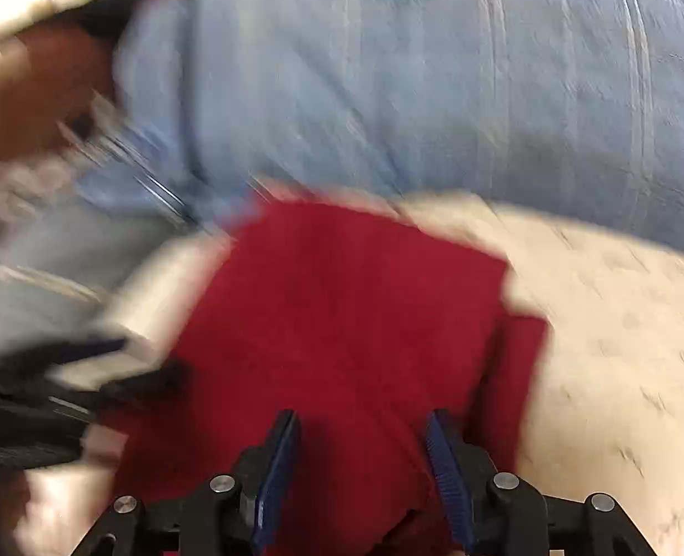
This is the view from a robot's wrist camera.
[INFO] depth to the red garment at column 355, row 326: 16.8 centimeters
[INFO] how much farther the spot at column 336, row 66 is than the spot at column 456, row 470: 26.3 centimeters
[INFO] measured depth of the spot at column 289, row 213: 23.3 centimeters
